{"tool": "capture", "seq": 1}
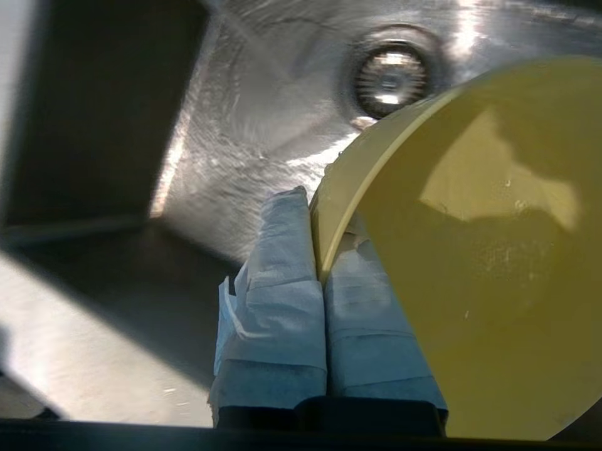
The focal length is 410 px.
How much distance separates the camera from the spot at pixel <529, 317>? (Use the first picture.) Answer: 18.9 cm
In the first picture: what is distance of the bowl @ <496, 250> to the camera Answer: 18.6 cm
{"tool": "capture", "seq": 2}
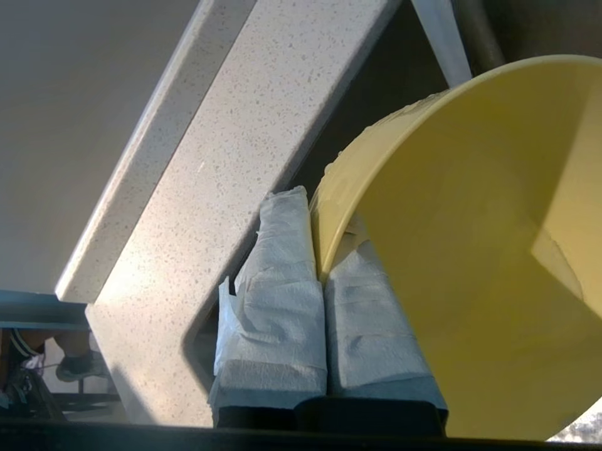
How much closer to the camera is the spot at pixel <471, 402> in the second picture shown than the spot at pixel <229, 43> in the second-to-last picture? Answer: 32.1 cm
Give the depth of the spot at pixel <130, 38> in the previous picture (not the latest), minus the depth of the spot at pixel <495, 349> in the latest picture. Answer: 22.1 cm
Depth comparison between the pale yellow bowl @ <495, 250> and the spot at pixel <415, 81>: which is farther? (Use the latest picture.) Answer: the spot at pixel <415, 81>
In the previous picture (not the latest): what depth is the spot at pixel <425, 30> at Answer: 43.8 cm
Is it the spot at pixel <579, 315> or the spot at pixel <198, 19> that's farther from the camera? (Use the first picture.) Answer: the spot at pixel <198, 19>
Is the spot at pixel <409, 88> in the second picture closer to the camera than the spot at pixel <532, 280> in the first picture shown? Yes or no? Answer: no
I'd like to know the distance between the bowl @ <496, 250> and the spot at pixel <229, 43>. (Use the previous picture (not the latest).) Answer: 43.1 cm
